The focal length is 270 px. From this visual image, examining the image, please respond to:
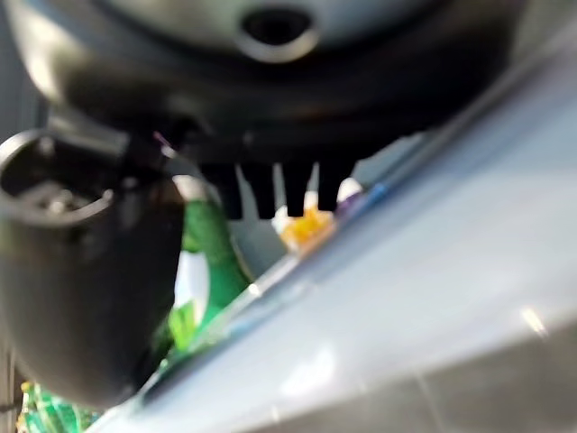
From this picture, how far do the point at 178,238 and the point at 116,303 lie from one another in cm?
2.9

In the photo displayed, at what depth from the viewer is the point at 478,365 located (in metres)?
0.042

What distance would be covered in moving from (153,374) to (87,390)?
0.023 meters

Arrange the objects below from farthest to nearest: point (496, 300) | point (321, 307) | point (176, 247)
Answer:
point (176, 247), point (321, 307), point (496, 300)

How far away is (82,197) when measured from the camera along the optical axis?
61mm

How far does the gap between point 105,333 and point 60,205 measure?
52 mm

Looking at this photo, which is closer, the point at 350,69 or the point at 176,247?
the point at 350,69

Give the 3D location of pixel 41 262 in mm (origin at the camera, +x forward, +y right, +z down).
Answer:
(71, -65, 10)

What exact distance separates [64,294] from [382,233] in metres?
0.089

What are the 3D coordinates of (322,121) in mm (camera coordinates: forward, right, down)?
(61, 8, -23)

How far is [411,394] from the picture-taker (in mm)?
46

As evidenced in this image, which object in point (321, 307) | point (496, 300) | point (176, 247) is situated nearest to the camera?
point (496, 300)

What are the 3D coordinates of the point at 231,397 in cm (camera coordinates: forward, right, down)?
(6.2, -1.3, 3.9)

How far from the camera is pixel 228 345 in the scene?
79 millimetres

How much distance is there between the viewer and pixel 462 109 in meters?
0.062

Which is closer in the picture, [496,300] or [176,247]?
[496,300]

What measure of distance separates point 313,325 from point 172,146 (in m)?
0.053

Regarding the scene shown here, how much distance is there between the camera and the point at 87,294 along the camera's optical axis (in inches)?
3.15

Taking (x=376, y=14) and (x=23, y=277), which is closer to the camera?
(x=376, y=14)

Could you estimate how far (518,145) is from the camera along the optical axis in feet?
0.162

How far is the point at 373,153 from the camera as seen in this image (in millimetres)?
73

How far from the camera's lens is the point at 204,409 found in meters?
0.065

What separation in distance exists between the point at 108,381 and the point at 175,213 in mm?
76
